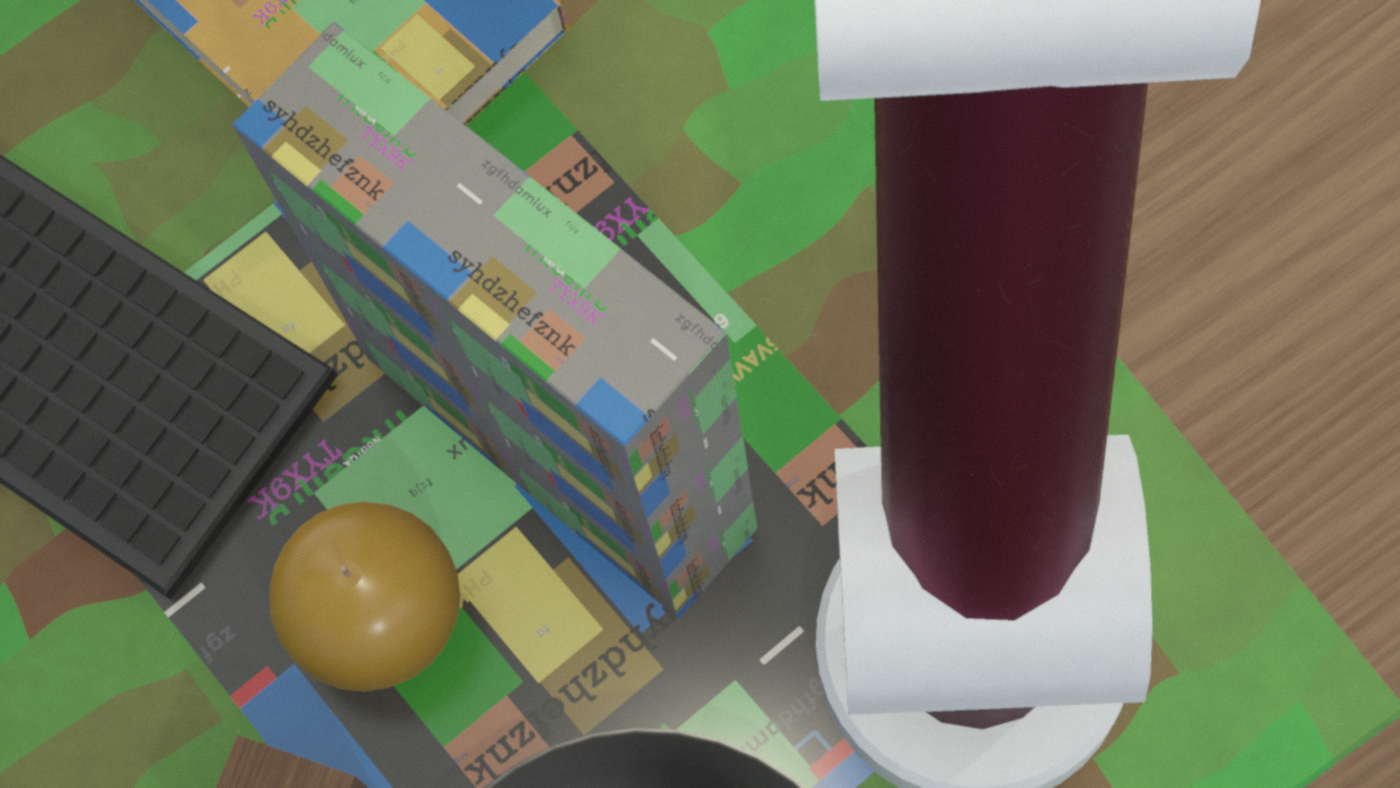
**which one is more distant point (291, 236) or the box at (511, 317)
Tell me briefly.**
Looks like point (291, 236).

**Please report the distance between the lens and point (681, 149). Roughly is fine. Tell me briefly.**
About 1.19 m from the camera.

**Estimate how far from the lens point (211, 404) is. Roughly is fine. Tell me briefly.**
Roughly 1.15 m.

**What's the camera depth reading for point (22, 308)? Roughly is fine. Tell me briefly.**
Somewhere near 1.17 m.

